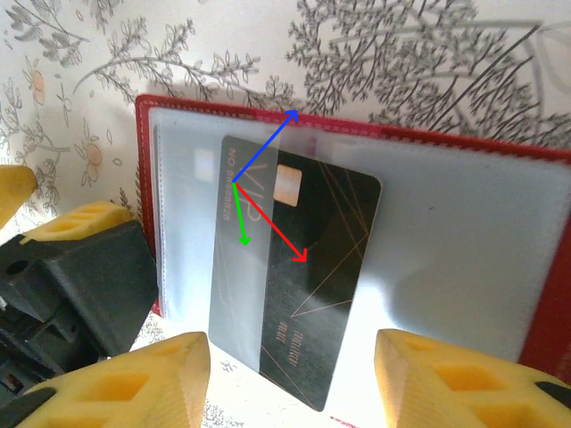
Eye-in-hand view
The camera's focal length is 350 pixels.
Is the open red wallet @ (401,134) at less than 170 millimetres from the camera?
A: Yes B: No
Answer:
A
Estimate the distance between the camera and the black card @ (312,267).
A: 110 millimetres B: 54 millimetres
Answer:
A
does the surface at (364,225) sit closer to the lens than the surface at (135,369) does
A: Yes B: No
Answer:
B
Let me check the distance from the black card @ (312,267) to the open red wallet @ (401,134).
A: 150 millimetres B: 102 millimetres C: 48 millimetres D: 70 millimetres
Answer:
C
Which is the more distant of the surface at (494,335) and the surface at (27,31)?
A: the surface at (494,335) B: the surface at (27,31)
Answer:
B
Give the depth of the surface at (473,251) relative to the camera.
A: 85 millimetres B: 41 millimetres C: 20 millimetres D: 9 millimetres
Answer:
A
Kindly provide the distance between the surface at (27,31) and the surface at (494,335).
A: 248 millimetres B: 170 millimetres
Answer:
A
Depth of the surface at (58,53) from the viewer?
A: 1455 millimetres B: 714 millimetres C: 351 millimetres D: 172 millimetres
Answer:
D
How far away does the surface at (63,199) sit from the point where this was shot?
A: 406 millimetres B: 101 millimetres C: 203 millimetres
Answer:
C
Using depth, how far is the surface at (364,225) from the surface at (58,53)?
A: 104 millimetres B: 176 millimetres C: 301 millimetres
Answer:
B
